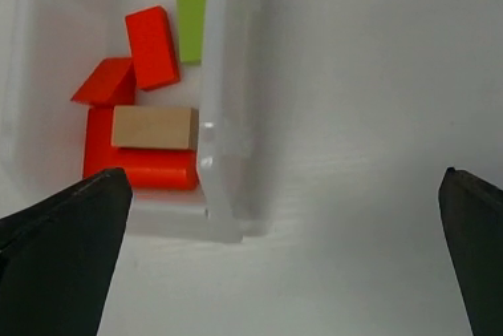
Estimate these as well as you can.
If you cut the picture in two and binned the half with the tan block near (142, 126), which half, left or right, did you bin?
Left
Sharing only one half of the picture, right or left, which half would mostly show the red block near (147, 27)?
Left
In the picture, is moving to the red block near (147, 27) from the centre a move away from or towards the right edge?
Away from
